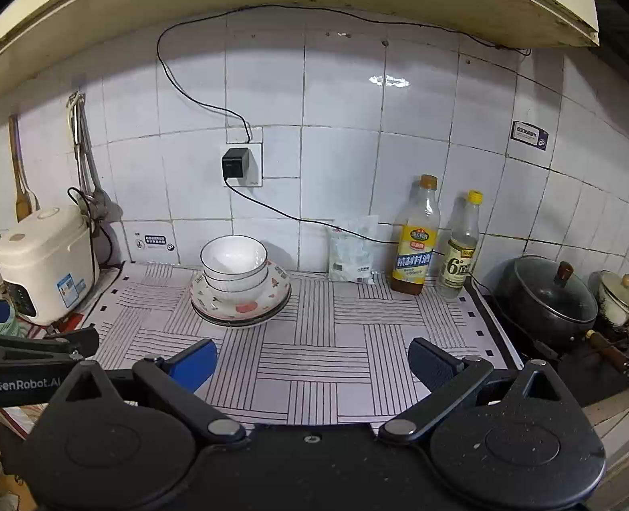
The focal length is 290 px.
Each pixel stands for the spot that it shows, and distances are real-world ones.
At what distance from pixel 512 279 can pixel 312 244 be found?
0.49 meters

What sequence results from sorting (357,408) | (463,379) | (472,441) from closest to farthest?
1. (472,441)
2. (463,379)
3. (357,408)

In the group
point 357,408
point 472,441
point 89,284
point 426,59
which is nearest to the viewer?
point 472,441

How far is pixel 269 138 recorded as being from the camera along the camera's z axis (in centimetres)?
54.8

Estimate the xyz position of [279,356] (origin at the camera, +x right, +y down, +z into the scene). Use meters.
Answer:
(-0.060, 0.170, 0.481)

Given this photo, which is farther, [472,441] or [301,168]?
[301,168]

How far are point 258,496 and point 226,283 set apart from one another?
0.46 m

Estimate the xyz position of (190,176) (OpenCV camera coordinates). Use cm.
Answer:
(-26.3, -17.1, 58.2)

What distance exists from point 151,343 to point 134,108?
48.3 cm

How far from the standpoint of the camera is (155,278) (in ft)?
2.09

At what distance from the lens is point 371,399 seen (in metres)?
0.41

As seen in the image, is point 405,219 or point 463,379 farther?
point 405,219

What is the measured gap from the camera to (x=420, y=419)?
0.06m

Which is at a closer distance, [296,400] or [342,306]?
[296,400]

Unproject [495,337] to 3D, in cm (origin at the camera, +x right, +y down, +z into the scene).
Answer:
(38.6, 16.8, 53.2)

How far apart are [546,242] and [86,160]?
1.23 m

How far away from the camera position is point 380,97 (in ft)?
1.65

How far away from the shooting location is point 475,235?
57.1 centimetres

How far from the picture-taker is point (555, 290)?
57.7cm

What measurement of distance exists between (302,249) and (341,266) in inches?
4.10

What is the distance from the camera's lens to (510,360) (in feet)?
1.55

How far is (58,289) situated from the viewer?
1.454ft

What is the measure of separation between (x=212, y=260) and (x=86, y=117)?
0.48 meters
